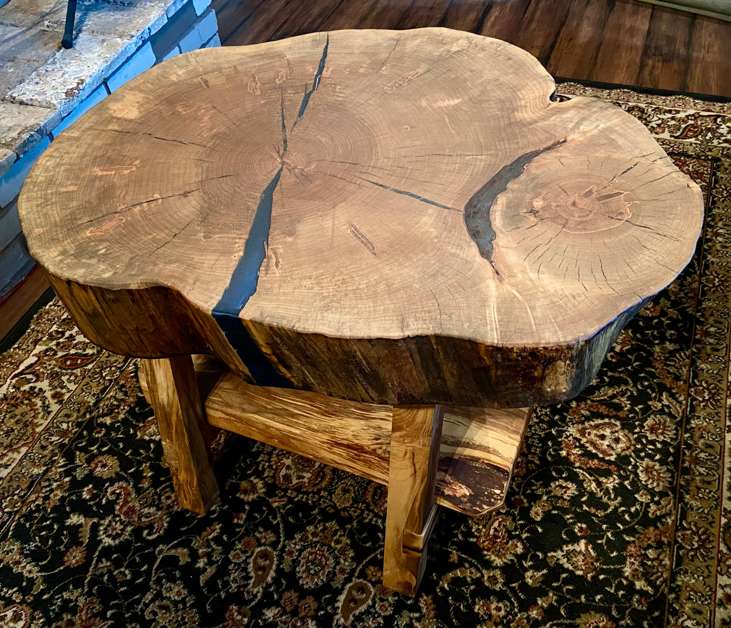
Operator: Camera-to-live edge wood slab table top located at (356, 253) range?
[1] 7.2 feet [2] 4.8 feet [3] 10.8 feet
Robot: [2]
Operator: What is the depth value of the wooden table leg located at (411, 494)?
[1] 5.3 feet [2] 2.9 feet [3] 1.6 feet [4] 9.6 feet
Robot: [1]
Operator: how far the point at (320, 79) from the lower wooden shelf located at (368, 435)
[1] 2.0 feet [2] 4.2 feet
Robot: [1]
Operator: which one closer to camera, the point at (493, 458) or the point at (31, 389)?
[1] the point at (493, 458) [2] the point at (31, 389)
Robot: [1]
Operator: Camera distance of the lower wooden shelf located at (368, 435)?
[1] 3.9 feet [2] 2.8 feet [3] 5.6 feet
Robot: [3]
